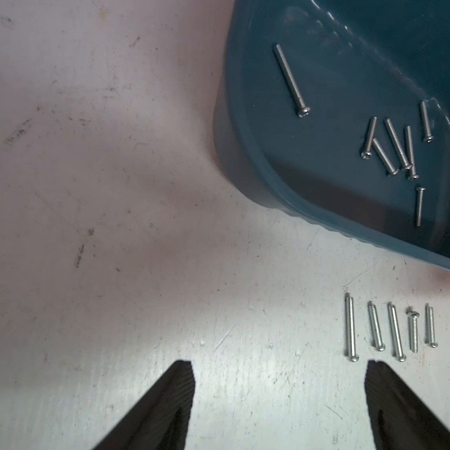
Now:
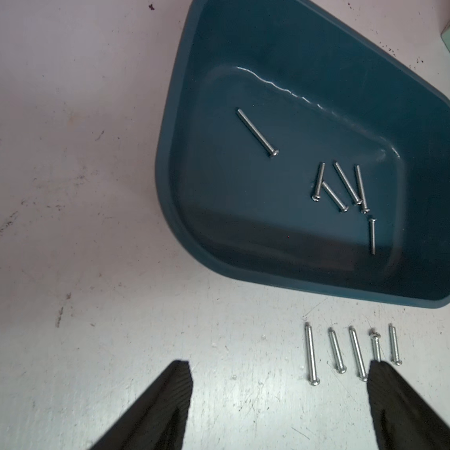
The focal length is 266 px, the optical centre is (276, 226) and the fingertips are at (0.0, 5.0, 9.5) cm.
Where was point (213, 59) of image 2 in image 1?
out of view
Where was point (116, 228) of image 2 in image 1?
[149, 158]
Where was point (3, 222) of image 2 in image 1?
[14, 129]
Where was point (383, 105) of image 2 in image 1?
[447, 57]
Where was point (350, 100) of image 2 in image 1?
[411, 46]
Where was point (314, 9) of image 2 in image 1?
out of view
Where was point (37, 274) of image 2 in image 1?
[54, 200]
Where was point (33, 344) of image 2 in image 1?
[46, 285]
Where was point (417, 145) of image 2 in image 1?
out of view
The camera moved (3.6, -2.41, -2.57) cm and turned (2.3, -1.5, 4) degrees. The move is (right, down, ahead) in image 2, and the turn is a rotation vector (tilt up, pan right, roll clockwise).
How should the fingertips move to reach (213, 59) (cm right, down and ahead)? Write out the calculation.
In image 1: out of view, so can't triangulate
Depth by eye ≈ 18.9 cm
Right of the camera ≈ -4.5 cm
Down from the camera ≈ -11.1 cm
From the fingertips = (right, down, depth) − fingertips = (-4.5, -11.1, 18.9) − (0.0, 5.0, 9.5) = (-4.5, -16.1, 9.4) cm
Would the fingertips close on that exact spot? no
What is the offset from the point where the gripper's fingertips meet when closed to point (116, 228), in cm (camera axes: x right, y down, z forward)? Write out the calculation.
In image 1: (149, 158)
Lens distortion: small
Corrected for the turn = (149, 158) rotated by (-2.3, 1.5, -4) degrees = (155, 179)
Disparity in y = 179 − 228 = -49 px
Pixels from centre = 179 − 226 = -47 px
Depth = (focal length × move down − pixels from centre × move ahead) ÷ disparity = (266 × (-2.41) − (-47) × (-2.57)) ÷ (-49) = (-641.06 − 120.79) ÷ (-49) = -761.85 ÷ (-49) = 15.5 cm
Right of the camera = (x − centre x) × depth ÷ focal length = (116 − 276) × 15.5 ÷ 266 = -9.3 cm
Down from the camera = (y − centre y) × depth ÷ focal length = (228 − 226) × 15.5 ÷ 266 = 0.1 cm
From the fingertips = (right, down, depth) − fingertips = (-9.3, 0.1, 15.5) − (0.0, 5.0, 9.5) = (-9.3, -4.9, 6.0) cm
Would the fingertips close on that exact spot? no
